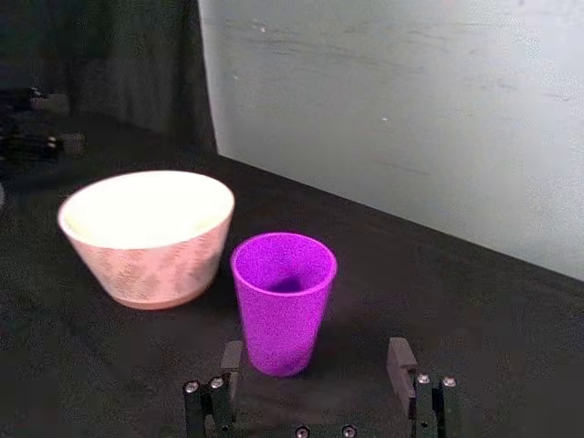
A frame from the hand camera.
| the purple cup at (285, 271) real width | 6 cm |
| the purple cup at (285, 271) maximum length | 10 cm |
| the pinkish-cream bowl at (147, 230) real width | 11 cm |
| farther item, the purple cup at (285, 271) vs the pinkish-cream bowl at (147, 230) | The pinkish-cream bowl |
